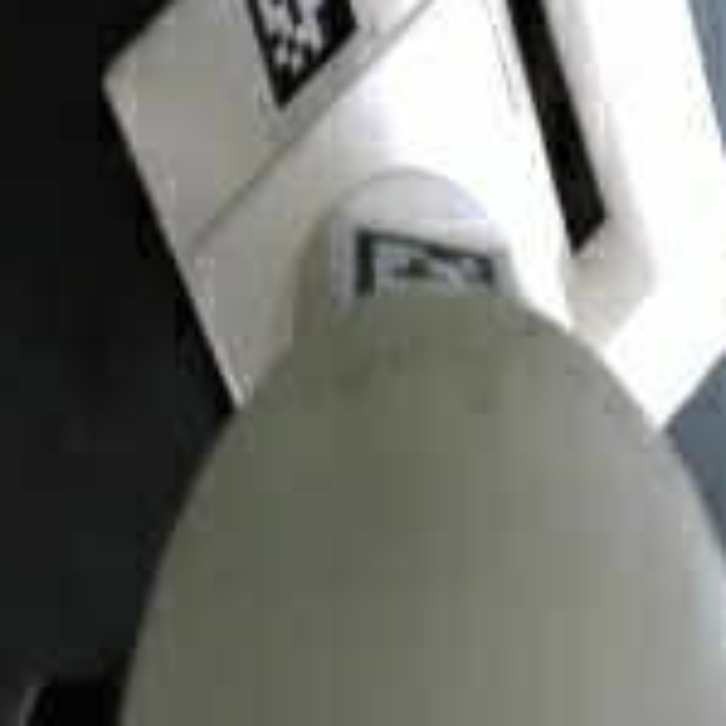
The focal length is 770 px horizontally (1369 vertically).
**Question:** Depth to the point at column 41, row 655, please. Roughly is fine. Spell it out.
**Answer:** twenty-one centimetres

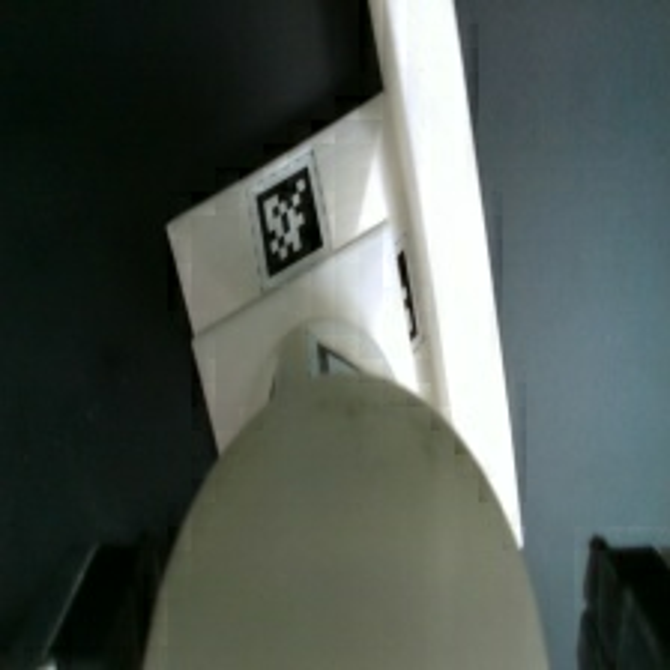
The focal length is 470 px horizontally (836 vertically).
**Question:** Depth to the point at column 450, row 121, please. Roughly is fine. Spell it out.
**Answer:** sixteen centimetres

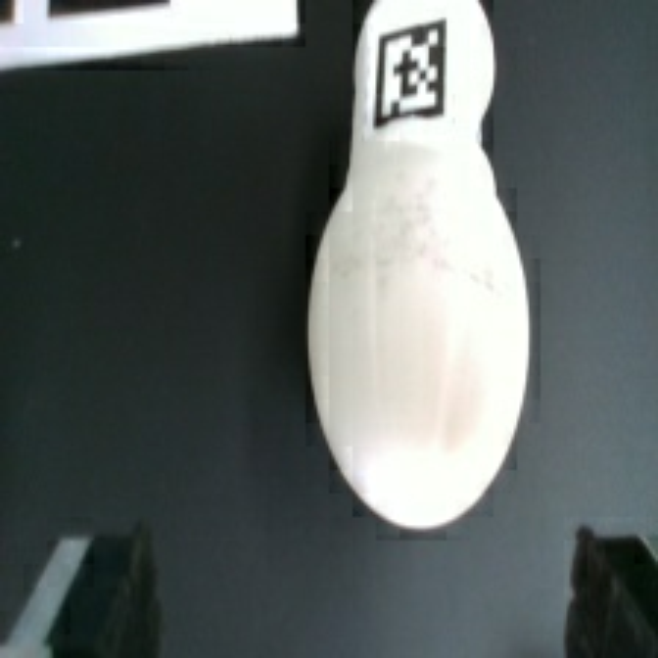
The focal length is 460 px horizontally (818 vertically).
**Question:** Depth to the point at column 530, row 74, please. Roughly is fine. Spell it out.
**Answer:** eighteen centimetres

